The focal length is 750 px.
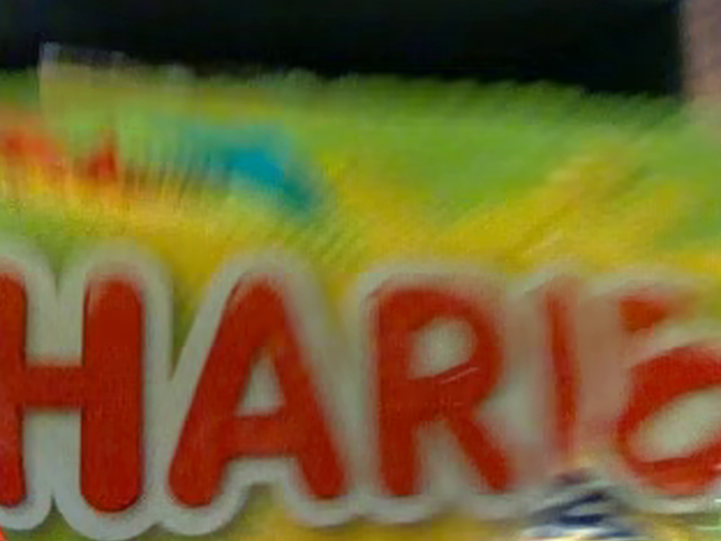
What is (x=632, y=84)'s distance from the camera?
14.5 cm

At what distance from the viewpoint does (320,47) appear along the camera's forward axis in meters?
0.149

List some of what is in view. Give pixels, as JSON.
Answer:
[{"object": "Haribo packet", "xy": [315, 412]}]

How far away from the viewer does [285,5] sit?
0.134 metres

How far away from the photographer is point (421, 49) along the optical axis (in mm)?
151

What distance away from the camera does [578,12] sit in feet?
0.457

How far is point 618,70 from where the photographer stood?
0.148 m

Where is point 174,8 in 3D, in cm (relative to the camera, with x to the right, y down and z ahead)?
(-3.2, -4.5, 13.2)

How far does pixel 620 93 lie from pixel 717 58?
9.7 centimetres

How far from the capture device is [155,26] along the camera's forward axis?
5.43 inches

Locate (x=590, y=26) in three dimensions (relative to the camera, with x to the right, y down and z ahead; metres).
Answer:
(0.043, -0.046, 0.145)

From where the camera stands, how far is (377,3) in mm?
134
